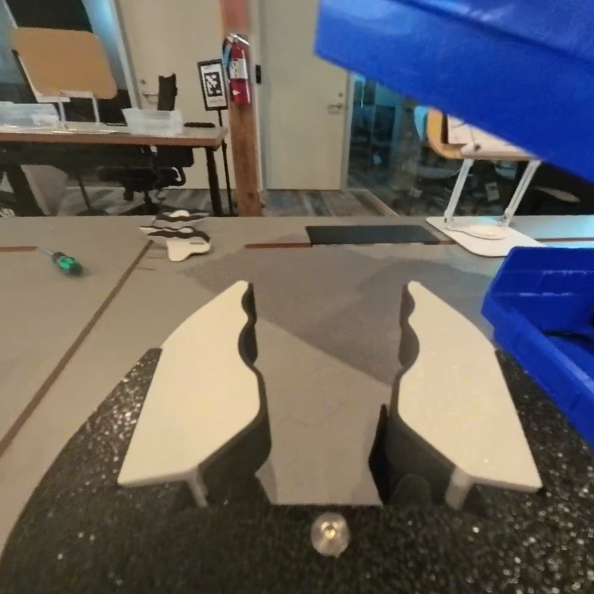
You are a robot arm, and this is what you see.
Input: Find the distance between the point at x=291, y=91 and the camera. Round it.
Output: 348 cm
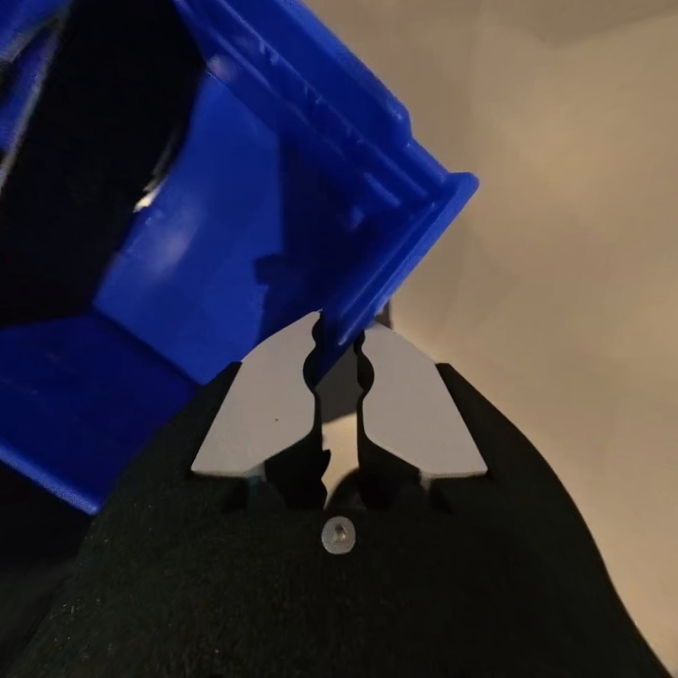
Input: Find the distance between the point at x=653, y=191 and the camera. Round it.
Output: 20 cm
